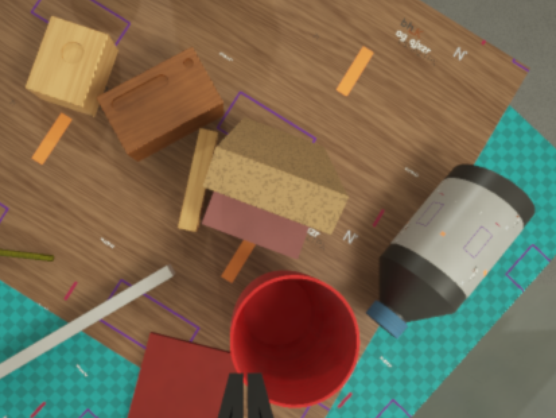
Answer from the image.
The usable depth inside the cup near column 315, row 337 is 9.4 cm.
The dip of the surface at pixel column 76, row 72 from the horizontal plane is 0 degrees.
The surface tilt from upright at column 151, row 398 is 90 degrees.
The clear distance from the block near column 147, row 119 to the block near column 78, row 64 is 1.1 cm.
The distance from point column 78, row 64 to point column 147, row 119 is 7.5 cm.
